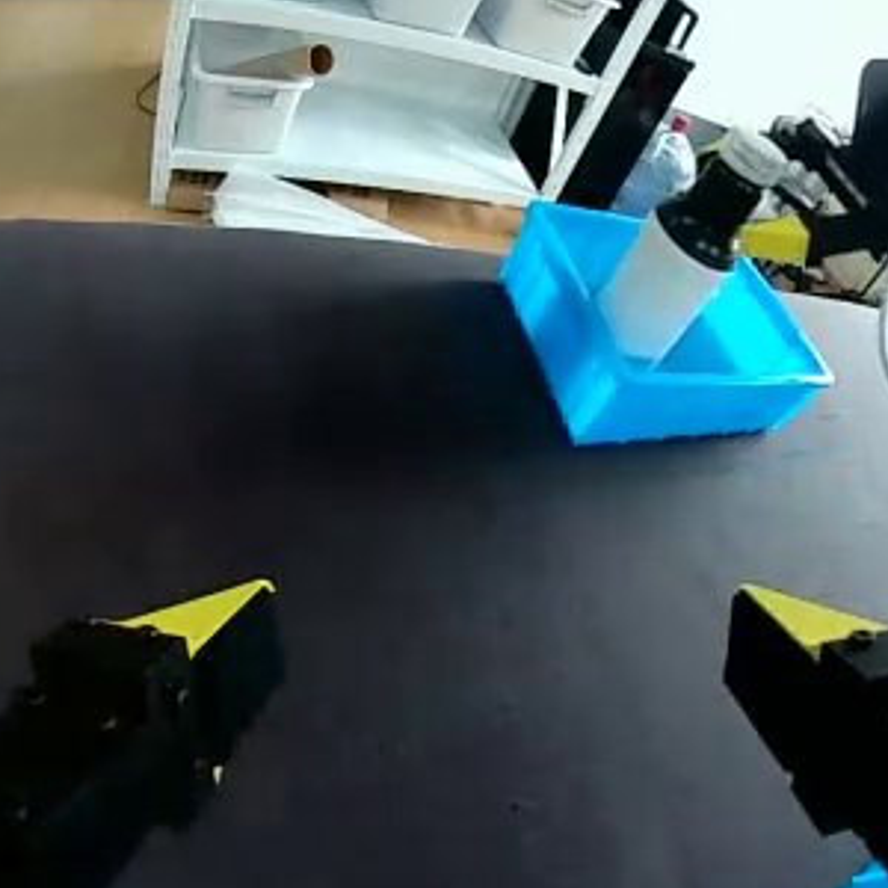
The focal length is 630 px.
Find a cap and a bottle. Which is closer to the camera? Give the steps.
Cap: pixel (747, 152), depth ≈ 32.4 cm
Bottle: pixel (682, 261), depth ≈ 36.5 cm
Depths: 32.4 < 36.5
Closer to the camera: cap
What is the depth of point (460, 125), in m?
1.931
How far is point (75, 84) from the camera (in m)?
1.638
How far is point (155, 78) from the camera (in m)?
1.799
